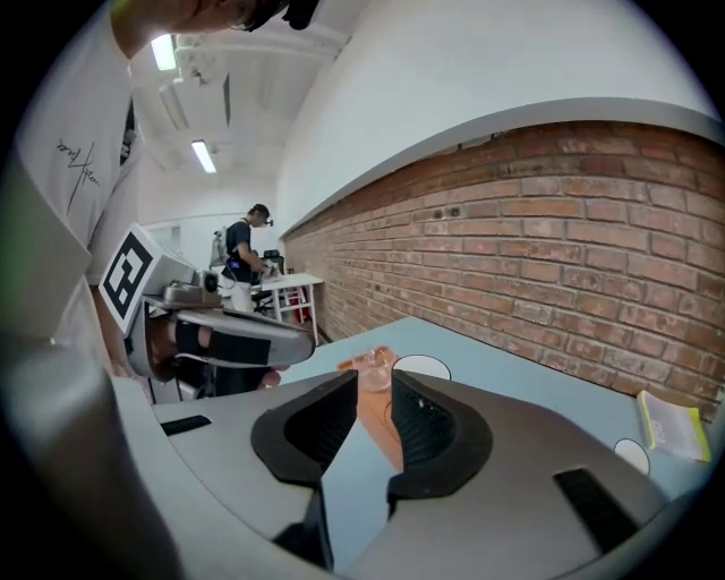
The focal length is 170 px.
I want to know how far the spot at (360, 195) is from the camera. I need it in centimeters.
Approx. 96.9 cm
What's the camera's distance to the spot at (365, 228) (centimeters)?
Approx. 97.7 cm
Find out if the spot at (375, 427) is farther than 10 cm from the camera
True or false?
True
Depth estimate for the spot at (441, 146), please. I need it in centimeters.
Approx. 44.3 cm
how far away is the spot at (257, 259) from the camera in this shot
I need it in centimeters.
Approx. 146.1 cm
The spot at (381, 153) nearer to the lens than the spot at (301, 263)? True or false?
True
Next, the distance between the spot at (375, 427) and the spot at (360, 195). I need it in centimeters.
Approx. 108.7 cm
